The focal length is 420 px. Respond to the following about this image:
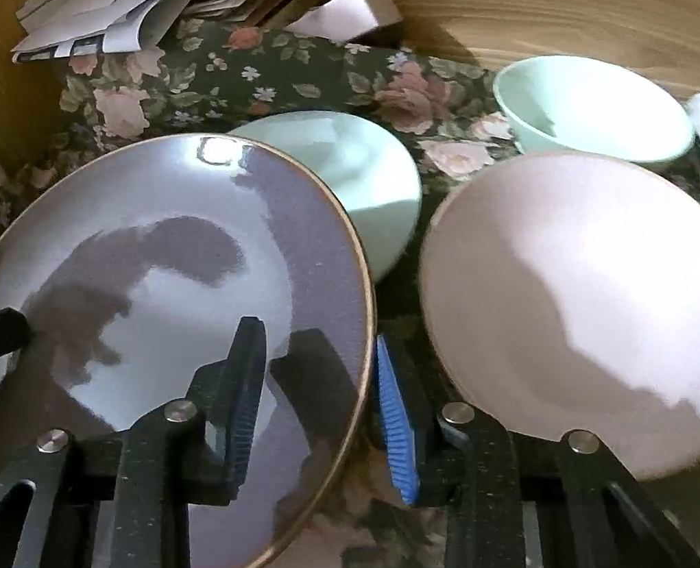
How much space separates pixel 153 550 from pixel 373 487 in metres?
0.133

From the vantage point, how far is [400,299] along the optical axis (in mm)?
217

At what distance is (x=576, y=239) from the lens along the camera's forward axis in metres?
0.198

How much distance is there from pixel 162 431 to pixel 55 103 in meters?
0.449

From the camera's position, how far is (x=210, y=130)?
32.0cm

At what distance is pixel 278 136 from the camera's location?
302 mm

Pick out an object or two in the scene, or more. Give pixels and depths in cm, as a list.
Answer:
- pink plate (592, 318): 18.8 cm
- mint bowl (592, 112): 27.4 cm
- mint plate (359, 167): 27.9 cm

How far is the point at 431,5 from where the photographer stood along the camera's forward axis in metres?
0.288

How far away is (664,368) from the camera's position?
0.516 feet

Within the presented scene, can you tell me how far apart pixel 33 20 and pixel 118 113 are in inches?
7.40

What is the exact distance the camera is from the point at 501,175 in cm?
19.0

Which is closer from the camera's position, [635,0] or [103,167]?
[103,167]

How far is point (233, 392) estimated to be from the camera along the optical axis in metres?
0.086

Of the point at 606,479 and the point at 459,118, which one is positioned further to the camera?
the point at 459,118

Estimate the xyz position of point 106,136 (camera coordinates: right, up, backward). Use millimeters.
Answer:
(-215, 126, -314)

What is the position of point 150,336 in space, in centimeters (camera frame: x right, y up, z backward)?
(-7.6, -2.2, -15.1)

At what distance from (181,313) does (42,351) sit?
74 millimetres

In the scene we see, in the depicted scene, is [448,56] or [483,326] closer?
[483,326]
